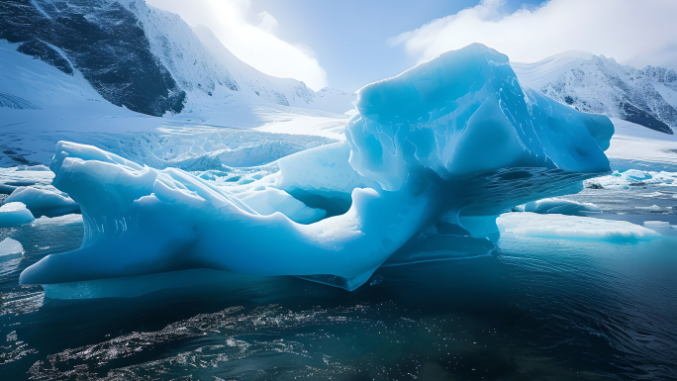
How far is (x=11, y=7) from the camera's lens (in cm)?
2928

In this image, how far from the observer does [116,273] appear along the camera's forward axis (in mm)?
2701

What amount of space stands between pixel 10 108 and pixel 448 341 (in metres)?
32.9

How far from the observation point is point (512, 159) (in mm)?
3176

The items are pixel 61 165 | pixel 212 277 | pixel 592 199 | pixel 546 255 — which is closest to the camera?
pixel 61 165

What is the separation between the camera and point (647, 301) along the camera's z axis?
283cm

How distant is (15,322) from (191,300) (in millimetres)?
1247

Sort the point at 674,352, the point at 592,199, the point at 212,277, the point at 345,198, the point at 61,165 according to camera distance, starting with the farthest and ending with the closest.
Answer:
the point at 592,199 > the point at 345,198 > the point at 212,277 > the point at 61,165 > the point at 674,352

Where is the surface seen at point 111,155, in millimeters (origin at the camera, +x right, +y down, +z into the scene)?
(-2500, -381, 3412)

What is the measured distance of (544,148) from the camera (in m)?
3.42

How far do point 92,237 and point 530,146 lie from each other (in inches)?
182

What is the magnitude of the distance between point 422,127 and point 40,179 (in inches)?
635

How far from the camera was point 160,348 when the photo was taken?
2.05 m

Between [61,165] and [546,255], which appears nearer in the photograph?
[61,165]

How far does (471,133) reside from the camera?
126 inches

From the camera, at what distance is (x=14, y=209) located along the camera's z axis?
296 inches

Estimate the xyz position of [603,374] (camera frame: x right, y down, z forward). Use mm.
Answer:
(1521, 1058, 1781)

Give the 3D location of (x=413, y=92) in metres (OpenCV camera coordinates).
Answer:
(0.83, -1.09, 3.46)

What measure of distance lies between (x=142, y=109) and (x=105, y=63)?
6.01 meters

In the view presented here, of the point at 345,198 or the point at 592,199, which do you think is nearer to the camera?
the point at 345,198

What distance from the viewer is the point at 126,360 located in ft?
6.27

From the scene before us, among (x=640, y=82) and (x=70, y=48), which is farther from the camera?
(x=640, y=82)

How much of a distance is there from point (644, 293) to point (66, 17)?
46641 mm
